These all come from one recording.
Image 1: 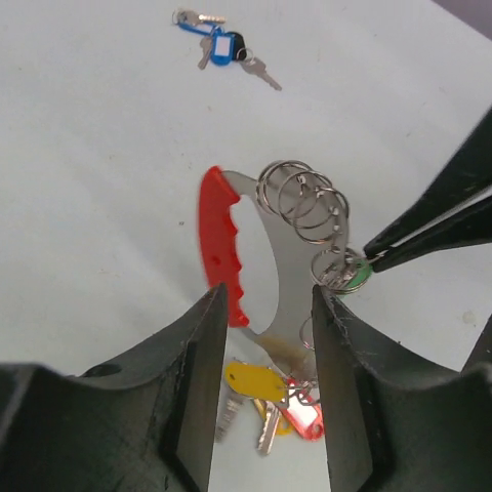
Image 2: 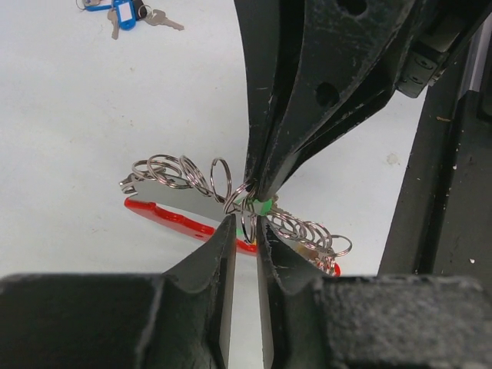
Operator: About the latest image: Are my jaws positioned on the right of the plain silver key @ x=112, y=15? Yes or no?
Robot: Yes
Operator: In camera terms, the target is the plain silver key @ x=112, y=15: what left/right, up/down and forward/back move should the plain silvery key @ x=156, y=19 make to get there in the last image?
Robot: Left: 5.9 cm, up: 0.8 cm, forward: 0.4 cm
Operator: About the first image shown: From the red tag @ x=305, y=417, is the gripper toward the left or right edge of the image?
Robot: Left
